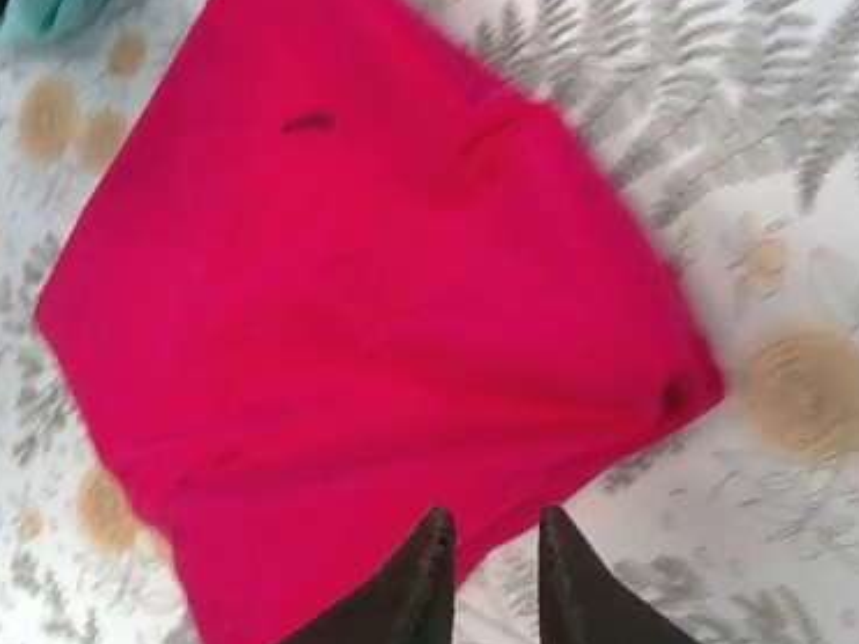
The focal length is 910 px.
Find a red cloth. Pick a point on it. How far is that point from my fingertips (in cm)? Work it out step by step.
Where the fingertips would meet: pixel (494, 523), depth: about 14.9 cm
Red cloth: pixel (355, 297), depth: about 30.8 cm
Forward = object depth - fingertip depth = 30.8 - 14.9 = 15.9 cm
Right of the fingertips: about -4.9 cm
Down from the fingertips: about -5.6 cm
Straight-line distance = sqrt(forward^2 + right^2 + down^2) = sqrt(15.9^2 + (-4.9)^2 + (-5.6)^2) = 17.6 cm
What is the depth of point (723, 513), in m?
0.276
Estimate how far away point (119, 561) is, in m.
0.386
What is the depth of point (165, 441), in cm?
32.6
